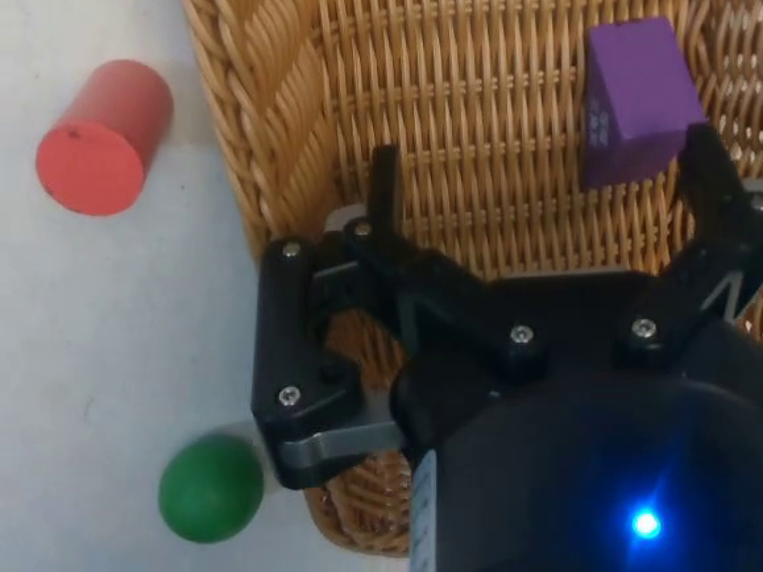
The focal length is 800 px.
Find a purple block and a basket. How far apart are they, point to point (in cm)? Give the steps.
Purple block: at (642, 103), depth ≈ 26.2 cm
Basket: at (440, 48), depth ≈ 27.3 cm
Gap across the image ≈ 6.9 cm
Depth gap = 27.3 − 26.2 = 1.1 cm
Straight-line distance = √(gap across the image² + depth gap²) = √(6.9² + 1.1²) = 7.0 cm
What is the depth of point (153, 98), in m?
0.26
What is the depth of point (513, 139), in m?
0.29
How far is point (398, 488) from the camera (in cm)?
31.4
